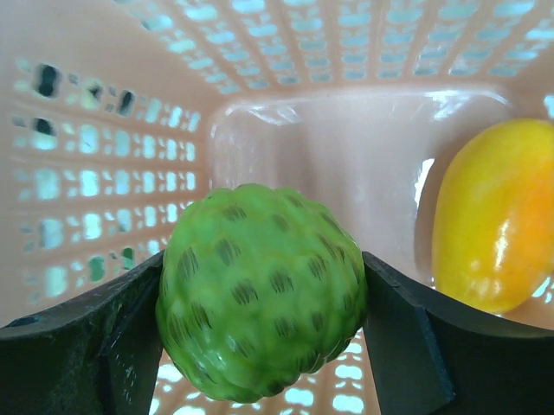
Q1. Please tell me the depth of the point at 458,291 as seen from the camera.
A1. 19.5 cm

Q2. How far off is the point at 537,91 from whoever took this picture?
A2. 19.9 cm

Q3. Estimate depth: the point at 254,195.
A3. 11.3 cm

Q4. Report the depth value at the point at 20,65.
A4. 12.5 cm

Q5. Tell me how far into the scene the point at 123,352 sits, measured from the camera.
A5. 8.8 cm

